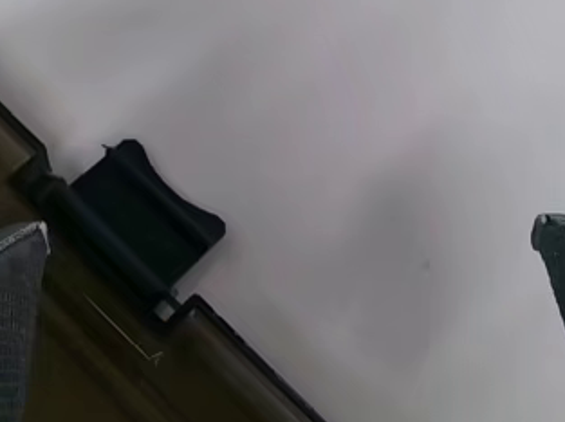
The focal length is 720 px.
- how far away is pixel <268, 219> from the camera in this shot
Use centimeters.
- Close to 17 cm.
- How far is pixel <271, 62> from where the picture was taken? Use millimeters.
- Somewhere near 186 mm.
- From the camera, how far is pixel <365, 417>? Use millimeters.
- Roughly 157 mm.
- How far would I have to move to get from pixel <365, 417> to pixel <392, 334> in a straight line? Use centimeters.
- My estimate is 2 cm.
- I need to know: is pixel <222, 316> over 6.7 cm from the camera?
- Yes.
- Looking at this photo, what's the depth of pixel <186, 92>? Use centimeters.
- It's roughly 18 cm from the lens.
